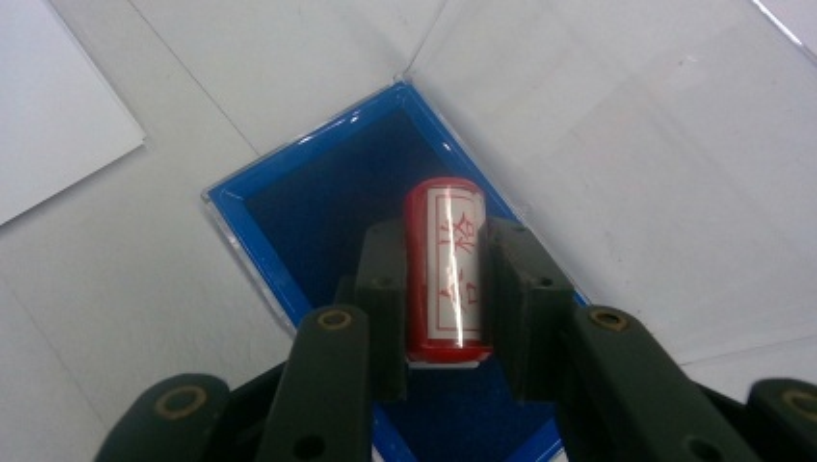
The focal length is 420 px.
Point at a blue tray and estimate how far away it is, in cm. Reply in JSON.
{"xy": [295, 206], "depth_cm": 14.0}
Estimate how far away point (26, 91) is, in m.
0.156
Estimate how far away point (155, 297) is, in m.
0.142
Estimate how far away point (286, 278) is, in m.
0.134
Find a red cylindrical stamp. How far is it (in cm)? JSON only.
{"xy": [446, 199], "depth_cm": 9.6}
